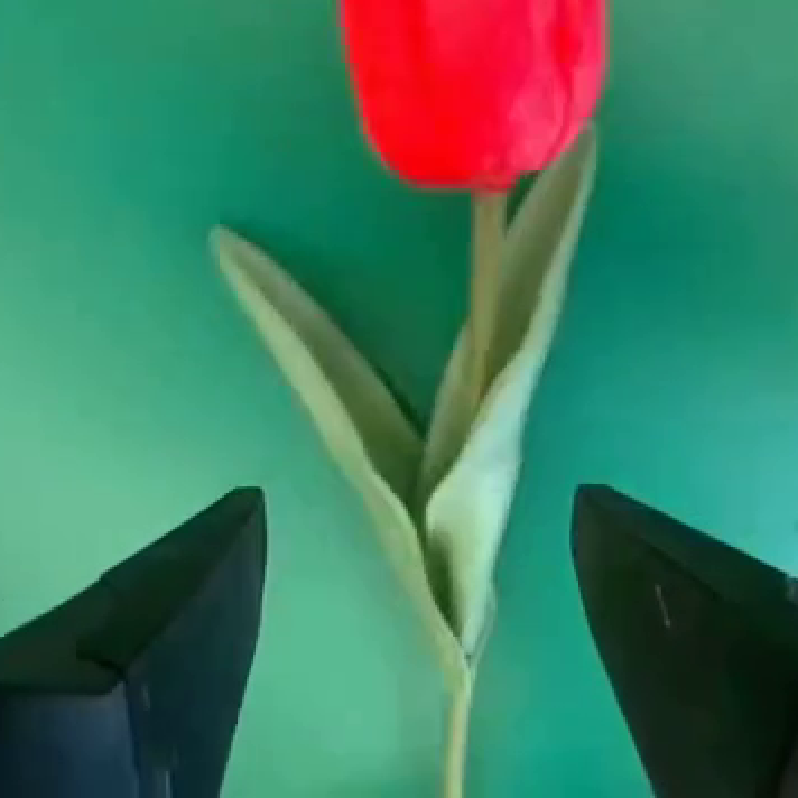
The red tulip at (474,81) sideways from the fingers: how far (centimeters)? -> right: 0.2 cm
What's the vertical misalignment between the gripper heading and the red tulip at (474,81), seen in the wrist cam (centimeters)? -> up: 5.9 cm
